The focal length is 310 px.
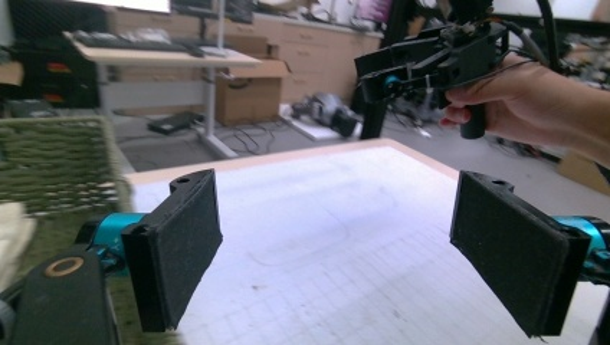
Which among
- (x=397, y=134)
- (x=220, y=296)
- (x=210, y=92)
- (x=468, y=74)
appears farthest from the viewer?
(x=397, y=134)

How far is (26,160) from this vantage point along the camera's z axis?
320 mm

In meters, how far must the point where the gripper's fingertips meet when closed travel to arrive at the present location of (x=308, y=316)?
0.226

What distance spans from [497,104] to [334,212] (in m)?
0.251

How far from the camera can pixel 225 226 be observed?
1.311 feet

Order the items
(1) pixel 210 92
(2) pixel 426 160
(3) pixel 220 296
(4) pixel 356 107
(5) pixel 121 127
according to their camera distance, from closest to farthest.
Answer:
(3) pixel 220 296 → (2) pixel 426 160 → (1) pixel 210 92 → (5) pixel 121 127 → (4) pixel 356 107

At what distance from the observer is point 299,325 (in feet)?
0.946

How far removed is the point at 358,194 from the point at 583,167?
2.923 m

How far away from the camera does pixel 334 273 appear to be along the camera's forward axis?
0.354 meters

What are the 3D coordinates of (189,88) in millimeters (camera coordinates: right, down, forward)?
(-719, -522, 1929)

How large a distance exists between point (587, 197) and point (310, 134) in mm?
2165

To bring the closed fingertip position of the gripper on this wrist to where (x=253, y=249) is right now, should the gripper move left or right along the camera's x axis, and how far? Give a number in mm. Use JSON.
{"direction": "left", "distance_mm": 70}

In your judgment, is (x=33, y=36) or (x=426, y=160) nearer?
(x=426, y=160)

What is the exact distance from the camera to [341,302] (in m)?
0.319

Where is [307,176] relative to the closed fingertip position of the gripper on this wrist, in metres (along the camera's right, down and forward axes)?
(-0.006, -0.001, 0.442)

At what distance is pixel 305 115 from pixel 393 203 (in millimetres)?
2468

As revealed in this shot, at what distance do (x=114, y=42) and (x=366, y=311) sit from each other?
162.1 cm

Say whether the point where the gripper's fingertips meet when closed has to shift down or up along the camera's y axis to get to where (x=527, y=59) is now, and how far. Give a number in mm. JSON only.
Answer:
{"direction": "up", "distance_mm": 110}

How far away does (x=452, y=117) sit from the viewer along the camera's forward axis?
1.085 feet

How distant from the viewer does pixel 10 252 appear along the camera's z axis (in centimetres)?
28.5

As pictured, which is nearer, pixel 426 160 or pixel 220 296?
pixel 220 296

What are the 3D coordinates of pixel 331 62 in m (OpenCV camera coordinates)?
(0.276, -1.156, 3.271)

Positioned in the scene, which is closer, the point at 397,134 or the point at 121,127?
the point at 121,127

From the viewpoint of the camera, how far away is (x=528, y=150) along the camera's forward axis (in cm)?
312.8

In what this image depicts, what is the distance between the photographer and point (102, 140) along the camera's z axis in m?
0.350

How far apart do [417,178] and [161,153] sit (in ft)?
5.803

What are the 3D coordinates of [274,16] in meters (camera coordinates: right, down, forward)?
(-0.273, -1.365, 2.717)
